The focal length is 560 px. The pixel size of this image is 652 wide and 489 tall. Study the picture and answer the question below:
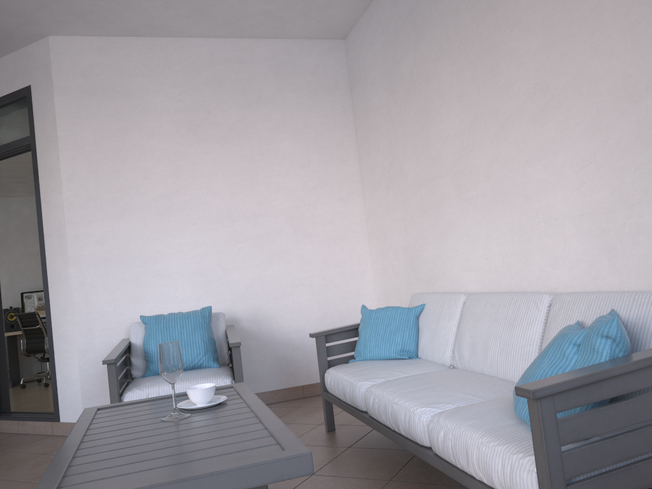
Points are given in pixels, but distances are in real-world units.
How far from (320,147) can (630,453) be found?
3525 millimetres

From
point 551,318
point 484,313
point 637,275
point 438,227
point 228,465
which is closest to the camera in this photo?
point 228,465

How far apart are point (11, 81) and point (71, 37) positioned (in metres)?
0.63

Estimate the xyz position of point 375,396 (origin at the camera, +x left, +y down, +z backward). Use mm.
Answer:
(-225, 695, -2572)

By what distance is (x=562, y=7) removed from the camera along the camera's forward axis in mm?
2344

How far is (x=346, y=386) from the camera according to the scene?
296 centimetres

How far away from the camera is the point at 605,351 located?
5.18ft

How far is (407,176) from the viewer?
3.87 m

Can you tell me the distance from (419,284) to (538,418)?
2.43 metres

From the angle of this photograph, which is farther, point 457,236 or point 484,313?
point 457,236

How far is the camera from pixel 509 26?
268 centimetres

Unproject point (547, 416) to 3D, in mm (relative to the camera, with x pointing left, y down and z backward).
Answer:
(-563, 438, -1438)

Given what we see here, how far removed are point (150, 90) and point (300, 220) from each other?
4.98ft

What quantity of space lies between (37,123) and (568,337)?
156 inches

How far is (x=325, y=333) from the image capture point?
11.3 feet

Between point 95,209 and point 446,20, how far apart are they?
8.95 ft

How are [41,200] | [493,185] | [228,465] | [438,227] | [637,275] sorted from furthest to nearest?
[41,200] → [438,227] → [493,185] → [637,275] → [228,465]

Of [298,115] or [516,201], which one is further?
[298,115]

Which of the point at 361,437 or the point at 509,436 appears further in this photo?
the point at 361,437

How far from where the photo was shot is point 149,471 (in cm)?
152

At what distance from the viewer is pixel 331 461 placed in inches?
113

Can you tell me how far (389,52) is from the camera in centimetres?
397

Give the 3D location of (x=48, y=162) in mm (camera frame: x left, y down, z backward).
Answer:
(2029, -599, -4131)
